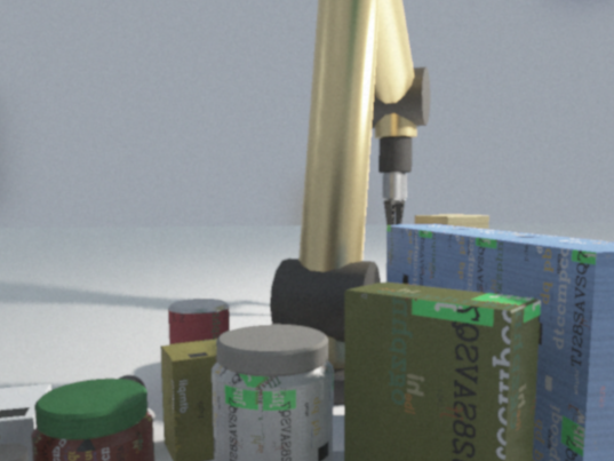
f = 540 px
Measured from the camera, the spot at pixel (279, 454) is 11.8 inches away.
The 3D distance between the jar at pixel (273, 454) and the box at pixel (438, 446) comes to 3.6 inches.
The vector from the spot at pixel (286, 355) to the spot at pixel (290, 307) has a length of 12.8 inches.
